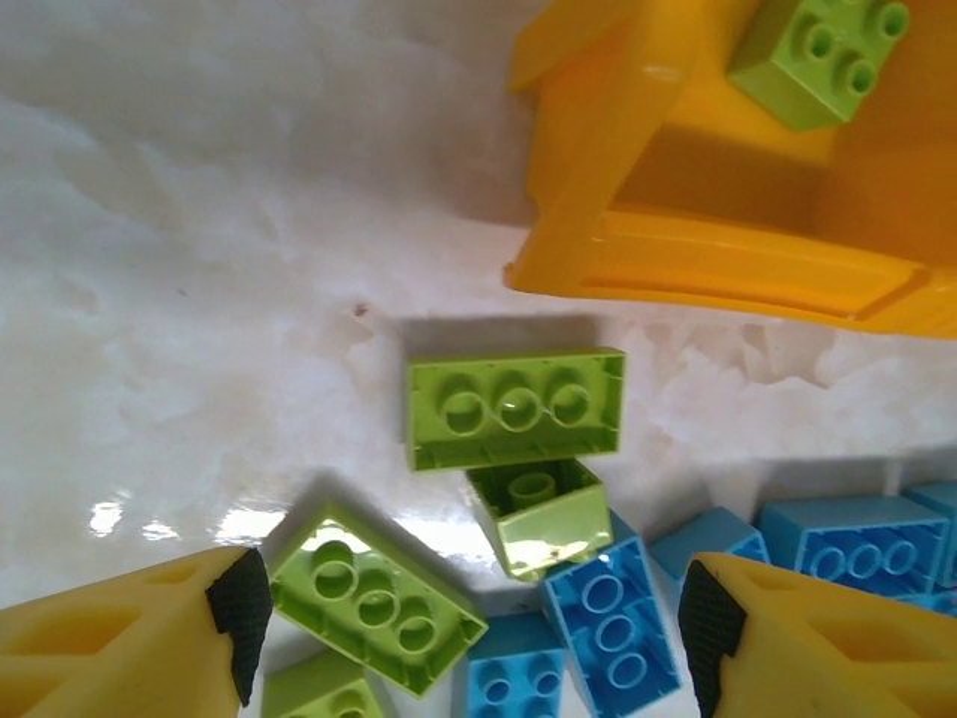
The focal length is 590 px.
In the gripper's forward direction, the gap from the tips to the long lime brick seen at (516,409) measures 3 in.
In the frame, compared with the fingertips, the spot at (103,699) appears lower.
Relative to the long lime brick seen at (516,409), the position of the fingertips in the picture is lower.
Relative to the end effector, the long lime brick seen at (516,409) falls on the right.
